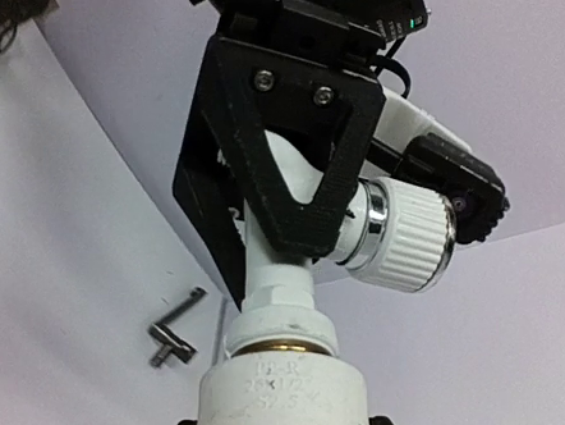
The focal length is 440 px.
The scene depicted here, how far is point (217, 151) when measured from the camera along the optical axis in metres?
0.16

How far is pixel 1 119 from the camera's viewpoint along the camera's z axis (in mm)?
492

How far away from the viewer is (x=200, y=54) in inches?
25.32

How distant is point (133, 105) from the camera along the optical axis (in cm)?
70.0

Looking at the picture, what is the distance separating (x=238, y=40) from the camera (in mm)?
154

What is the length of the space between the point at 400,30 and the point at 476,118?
0.55m

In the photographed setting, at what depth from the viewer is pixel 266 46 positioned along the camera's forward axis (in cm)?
15.7

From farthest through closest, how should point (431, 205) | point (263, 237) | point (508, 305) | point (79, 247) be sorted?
point (508, 305), point (79, 247), point (431, 205), point (263, 237)

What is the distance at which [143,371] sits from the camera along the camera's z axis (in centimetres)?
65.0

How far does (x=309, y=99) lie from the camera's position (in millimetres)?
147

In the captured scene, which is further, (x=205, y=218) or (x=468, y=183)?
(x=468, y=183)

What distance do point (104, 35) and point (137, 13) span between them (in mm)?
68

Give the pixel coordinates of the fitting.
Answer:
[284,417]

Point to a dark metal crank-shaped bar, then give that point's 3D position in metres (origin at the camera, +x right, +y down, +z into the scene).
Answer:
[183, 348], at (-0.162, 0.222, 0.685)

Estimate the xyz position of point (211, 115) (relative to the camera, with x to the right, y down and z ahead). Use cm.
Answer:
(-2.2, -3.0, 13.4)

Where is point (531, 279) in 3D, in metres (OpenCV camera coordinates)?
(0.498, 0.134, 0.782)

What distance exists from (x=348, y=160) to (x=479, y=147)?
0.69 m

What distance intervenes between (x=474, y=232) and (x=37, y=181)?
0.55 m
